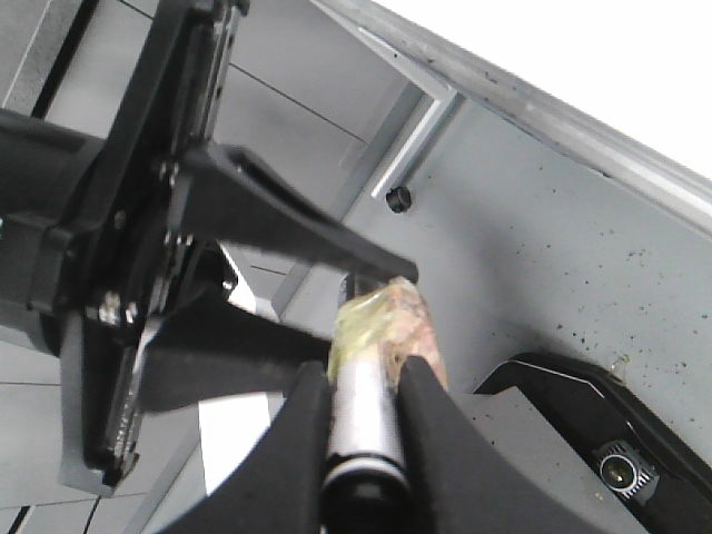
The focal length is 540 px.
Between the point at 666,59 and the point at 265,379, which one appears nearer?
the point at 265,379

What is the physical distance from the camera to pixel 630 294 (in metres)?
0.965

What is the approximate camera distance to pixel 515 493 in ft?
0.221

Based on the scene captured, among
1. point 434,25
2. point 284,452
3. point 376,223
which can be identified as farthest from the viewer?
point 376,223

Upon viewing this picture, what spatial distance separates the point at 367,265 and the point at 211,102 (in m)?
0.076

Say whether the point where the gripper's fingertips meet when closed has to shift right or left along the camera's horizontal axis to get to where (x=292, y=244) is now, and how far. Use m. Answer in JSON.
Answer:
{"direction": "left", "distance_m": 0.021}

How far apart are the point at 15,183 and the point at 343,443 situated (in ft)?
0.383

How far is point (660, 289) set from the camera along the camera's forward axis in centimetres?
93.6

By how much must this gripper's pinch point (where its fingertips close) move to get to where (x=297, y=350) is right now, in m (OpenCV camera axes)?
(-0.020, -0.002, 0.053)

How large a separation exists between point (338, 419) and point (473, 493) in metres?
0.032

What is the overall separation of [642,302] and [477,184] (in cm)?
42.4

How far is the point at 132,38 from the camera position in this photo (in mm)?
876

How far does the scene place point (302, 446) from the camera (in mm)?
81

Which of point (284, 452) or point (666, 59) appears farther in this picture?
point (666, 59)

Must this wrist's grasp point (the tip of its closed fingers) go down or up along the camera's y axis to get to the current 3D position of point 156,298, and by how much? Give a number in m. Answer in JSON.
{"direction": "up", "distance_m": 0.018}

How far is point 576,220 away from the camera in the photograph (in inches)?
41.54

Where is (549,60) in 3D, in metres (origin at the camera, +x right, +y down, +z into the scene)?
(0.080, -0.083, 0.233)

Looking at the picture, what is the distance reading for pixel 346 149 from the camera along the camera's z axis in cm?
130.3

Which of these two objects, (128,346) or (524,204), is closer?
(128,346)

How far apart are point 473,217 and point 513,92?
967mm

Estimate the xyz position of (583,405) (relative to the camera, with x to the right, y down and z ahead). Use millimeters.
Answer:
(367, 247, 903)

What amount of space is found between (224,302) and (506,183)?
3.477 ft

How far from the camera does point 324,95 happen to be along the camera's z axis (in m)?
1.177

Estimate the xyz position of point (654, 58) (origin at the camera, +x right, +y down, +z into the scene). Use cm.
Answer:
(10.1, -6.8, 19.0)

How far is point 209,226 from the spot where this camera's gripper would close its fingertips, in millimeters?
71

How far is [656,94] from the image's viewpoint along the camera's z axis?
0.196m

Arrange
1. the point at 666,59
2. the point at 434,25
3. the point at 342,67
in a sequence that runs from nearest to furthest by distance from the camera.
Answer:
1. the point at 666,59
2. the point at 434,25
3. the point at 342,67
